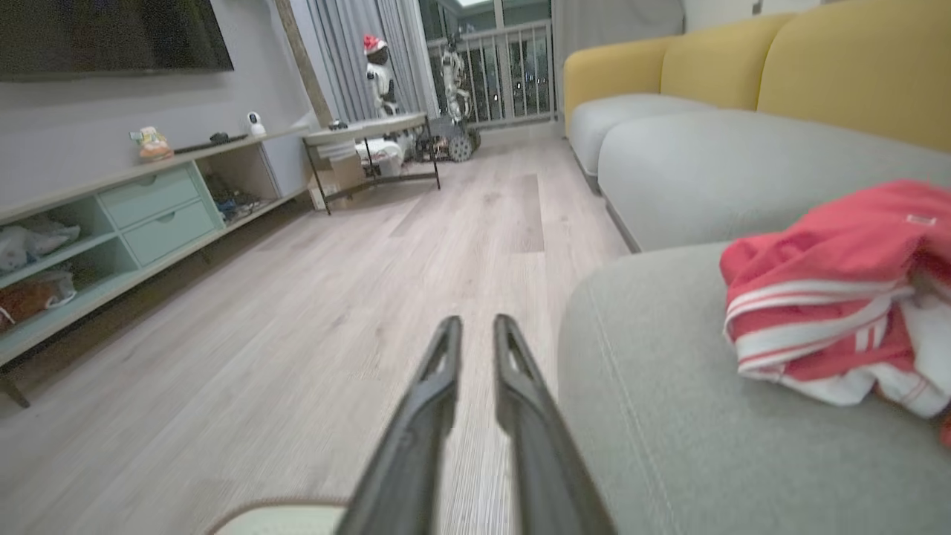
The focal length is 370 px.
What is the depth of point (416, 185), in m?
2.607
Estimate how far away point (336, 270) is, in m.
1.499
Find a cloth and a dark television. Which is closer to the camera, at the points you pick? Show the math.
Cloth: at (836, 328), depth ~ 22.6 cm
Dark television: at (67, 38), depth ~ 132.6 cm
Depths: 22.6 < 132.6
Closer to the camera: cloth
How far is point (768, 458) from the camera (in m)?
0.227
